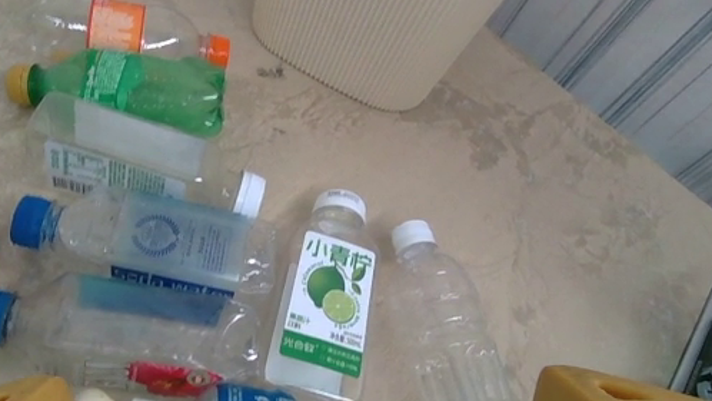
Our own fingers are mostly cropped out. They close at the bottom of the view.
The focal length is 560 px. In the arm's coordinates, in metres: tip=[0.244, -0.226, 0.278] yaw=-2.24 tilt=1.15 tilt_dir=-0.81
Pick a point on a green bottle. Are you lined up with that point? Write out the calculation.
Green bottle: pixel (176, 93)
Going straight down, the gripper lands: below the image
Gap right in the image ~ -0.034 m
Gap up in the image ~ 0.279 m
Image right, in the arm's axes = (cos(yaw), sin(yaw)) = (cos(-2.24), sin(-2.24)) = (-0.620, -0.784)
Image up, in the arm's axes = (-sin(yaw), cos(yaw)) = (0.784, -0.620)
Move = gap right * image right + gap up * image up = -0.034 * (-0.620, -0.784) + 0.279 * (0.784, -0.620) = (0.240, -0.146) m
Goal = tip + move = (0.244, -0.226) + (0.240, -0.146) = (0.484, -0.372) m
Length of the move = sqrt(0.240**2 + (-0.146)**2) = 0.281 m
Lined up (within 0.02 m)? 0.281 >= 0.02, so no
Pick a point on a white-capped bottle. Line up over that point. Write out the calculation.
White-capped bottle: pixel (316, 355)
Going straight down, the gripper lands: below the image
Gap right in the image ~ 0.077 m
Gap up in the image ~ 0.102 m
Image right, in the arm's axes = (cos(yaw), sin(yaw)) = (cos(-2.24), sin(-2.24)) = (-0.620, -0.784)
Image up, in the arm's axes = (-sin(yaw), cos(yaw)) = (0.784, -0.620)
Move = gap right * image right + gap up * image up = 0.077 * (-0.620, -0.784) + 0.102 * (0.784, -0.620) = (0.032, -0.124) m
Goal = tip + move = (0.244, -0.226) + (0.032, -0.124) = (0.276, -0.350) m
Length of the move = sqrt(0.032**2 + (-0.124)**2) = 0.128 m
Already lined up (within 0.02 m)? 0.128 >= 0.02, so no
